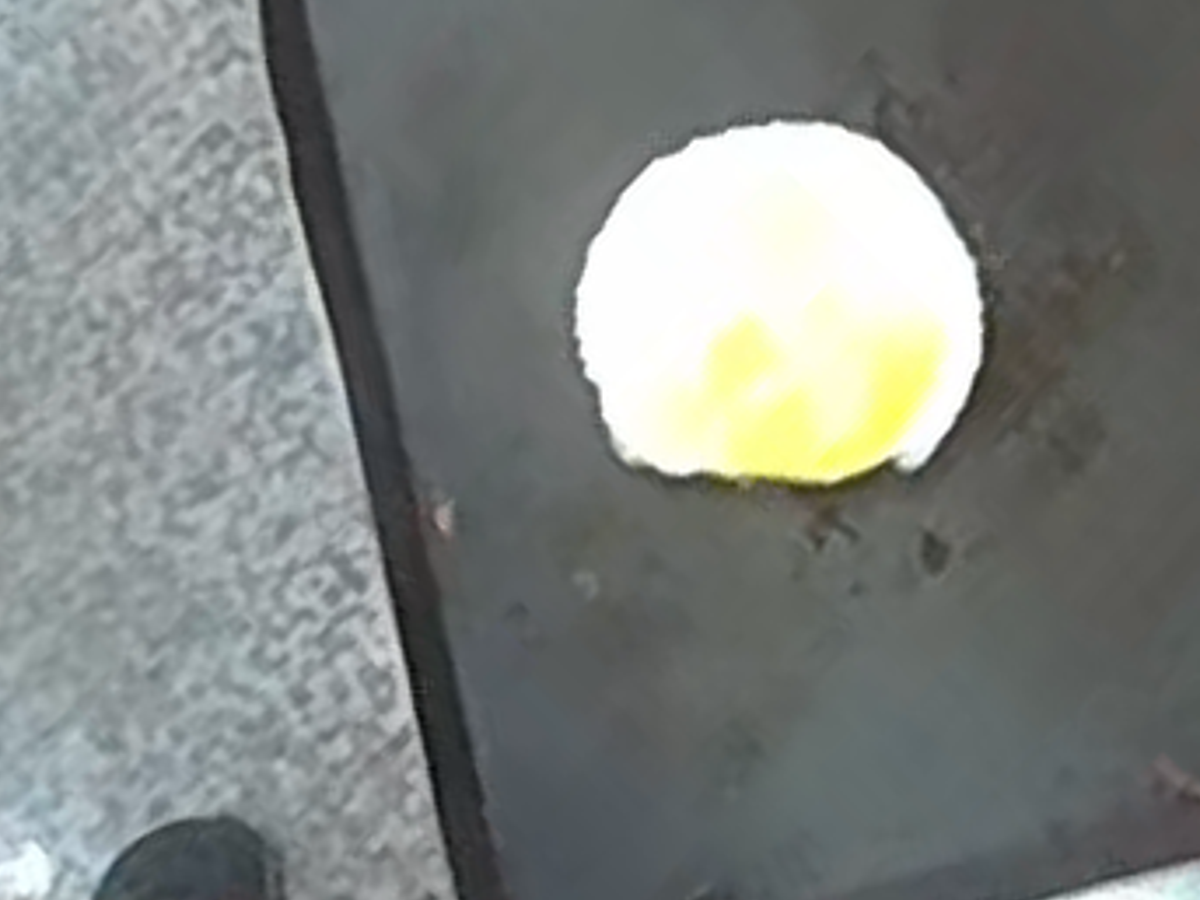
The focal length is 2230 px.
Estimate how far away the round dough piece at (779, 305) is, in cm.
46.4
